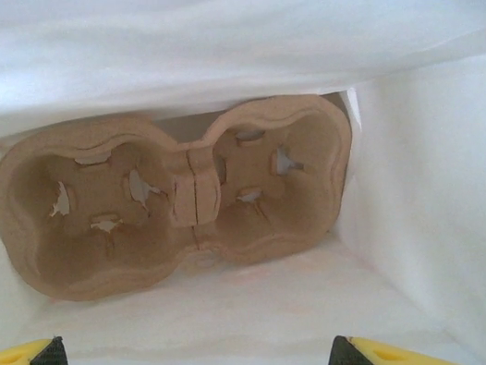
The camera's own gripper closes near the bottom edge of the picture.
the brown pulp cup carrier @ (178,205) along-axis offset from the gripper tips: 5.1 inches
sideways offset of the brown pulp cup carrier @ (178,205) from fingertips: 0.4 inches left
